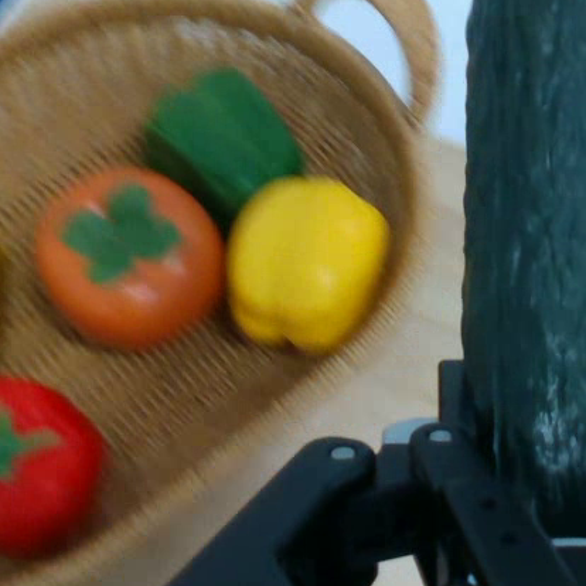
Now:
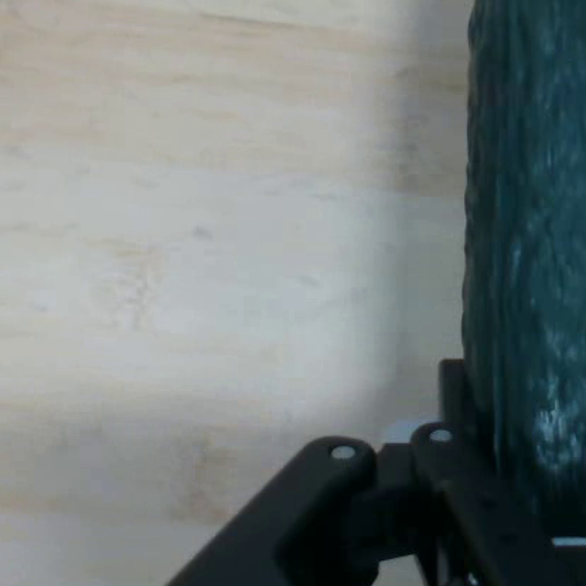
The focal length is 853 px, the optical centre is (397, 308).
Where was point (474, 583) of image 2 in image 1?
on the gripper
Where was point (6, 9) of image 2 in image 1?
hidden
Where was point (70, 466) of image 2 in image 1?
out of view
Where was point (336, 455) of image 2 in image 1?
on the gripper
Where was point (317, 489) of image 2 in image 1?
on the gripper
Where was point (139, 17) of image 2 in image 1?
hidden
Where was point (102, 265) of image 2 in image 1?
hidden
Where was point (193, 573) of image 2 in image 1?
on the gripper
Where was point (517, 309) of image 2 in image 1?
moved
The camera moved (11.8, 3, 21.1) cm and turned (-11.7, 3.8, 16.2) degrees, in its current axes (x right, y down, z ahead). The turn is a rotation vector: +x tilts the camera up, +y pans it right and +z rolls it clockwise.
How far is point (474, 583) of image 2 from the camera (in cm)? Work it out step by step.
In image 1: it moves with the camera, so can't triangulate
Depth by eye ≈ 10.9 cm
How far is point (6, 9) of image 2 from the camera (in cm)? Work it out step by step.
In image 1: hidden, so can't triangulate
Depth by eye ≈ 25.7 cm
